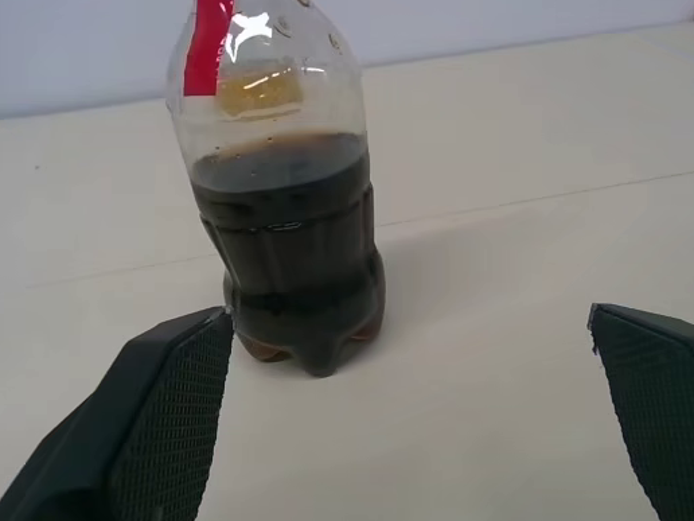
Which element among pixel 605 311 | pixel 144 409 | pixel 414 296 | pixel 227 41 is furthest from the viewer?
pixel 414 296

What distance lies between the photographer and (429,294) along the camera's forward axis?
24.3 cm

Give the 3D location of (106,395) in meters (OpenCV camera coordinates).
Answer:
(-0.030, 0.017, 0.066)

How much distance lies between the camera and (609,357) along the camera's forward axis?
95mm

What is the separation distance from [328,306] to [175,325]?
10.6 cm

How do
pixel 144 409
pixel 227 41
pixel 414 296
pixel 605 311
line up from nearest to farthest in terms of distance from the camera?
pixel 144 409
pixel 605 311
pixel 227 41
pixel 414 296

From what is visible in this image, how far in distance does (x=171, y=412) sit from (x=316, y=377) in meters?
0.142

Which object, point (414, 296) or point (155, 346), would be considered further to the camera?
point (414, 296)

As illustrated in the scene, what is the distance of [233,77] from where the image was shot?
0.510 feet

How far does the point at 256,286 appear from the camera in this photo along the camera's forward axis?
7.39 inches

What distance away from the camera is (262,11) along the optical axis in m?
0.151

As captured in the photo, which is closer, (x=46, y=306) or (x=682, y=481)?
(x=682, y=481)

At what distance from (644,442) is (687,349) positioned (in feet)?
0.064

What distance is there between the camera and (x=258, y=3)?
0.493ft

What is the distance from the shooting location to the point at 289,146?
164 mm

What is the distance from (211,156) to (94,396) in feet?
0.363

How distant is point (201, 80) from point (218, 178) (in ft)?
0.096

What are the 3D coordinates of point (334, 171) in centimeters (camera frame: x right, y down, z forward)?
(-0.4, -2.8, 17.1)

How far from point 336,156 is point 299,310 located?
0.056 m

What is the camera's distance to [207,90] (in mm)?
156

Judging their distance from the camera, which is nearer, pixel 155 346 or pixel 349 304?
pixel 155 346

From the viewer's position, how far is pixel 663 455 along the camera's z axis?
7.7 centimetres

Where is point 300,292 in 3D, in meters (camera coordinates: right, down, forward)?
(-0.016, 0.011, 0.189)
